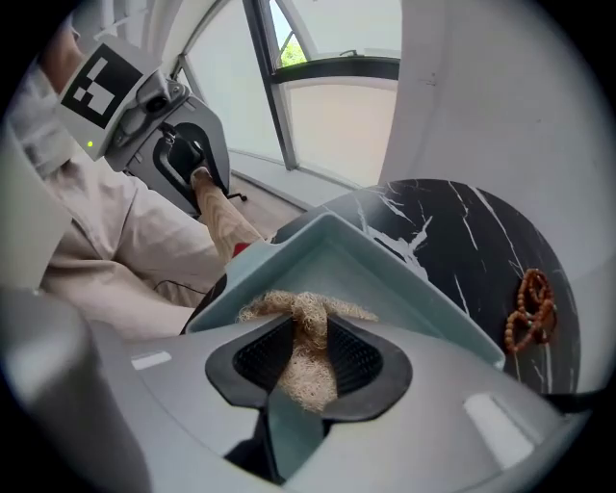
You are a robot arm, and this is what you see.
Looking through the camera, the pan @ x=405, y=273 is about 102 millimeters away.
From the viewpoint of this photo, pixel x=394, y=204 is 168 millimeters away.
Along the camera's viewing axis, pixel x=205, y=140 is 111 millimeters out.
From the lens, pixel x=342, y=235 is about 131 millimeters away.
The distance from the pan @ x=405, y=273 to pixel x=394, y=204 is 104 millimeters.
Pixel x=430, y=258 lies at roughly 126 millimeters from the camera.
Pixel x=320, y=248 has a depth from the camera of 145 millimeters.
